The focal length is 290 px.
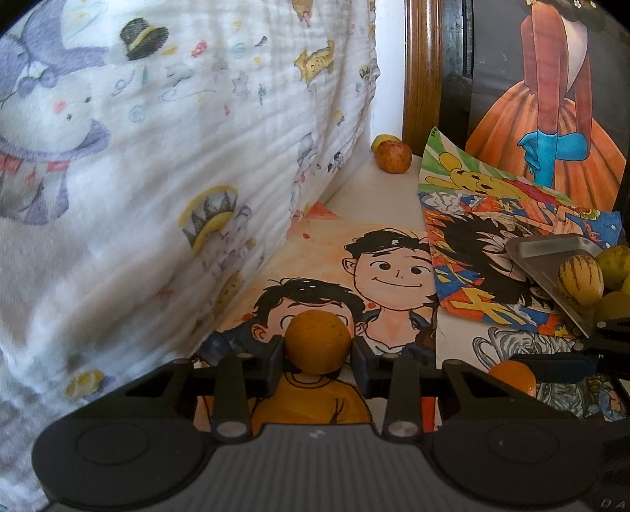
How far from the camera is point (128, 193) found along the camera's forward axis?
71mm

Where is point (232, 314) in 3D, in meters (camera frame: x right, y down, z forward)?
(-0.054, 0.027, 0.182)

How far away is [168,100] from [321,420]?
0.495ft

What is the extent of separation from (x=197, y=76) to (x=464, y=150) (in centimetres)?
81.9

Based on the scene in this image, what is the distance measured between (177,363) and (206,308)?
1.35 inches

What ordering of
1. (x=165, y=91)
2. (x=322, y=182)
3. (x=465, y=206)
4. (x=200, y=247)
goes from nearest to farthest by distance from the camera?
1. (x=165, y=91)
2. (x=200, y=247)
3. (x=322, y=182)
4. (x=465, y=206)

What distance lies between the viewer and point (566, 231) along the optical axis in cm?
30.0

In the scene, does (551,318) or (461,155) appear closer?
(551,318)

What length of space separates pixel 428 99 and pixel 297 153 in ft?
1.560

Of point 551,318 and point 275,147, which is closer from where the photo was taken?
point 275,147

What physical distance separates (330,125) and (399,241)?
134 mm

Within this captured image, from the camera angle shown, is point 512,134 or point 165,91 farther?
point 512,134

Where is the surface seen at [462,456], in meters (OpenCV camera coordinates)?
(0.029, 0.037, 0.045)

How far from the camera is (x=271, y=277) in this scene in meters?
0.217

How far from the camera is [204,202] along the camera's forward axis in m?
0.104

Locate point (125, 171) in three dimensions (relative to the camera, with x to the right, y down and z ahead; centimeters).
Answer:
(-5.6, -2.9, 6.8)

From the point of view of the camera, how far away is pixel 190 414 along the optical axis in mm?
74

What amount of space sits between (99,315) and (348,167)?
42.1 cm

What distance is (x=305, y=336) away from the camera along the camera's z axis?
0.468 feet

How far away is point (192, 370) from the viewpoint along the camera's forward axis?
91mm

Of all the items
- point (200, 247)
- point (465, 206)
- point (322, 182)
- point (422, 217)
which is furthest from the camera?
point (465, 206)

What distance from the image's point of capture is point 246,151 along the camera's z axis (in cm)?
12.3

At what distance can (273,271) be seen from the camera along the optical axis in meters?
0.221
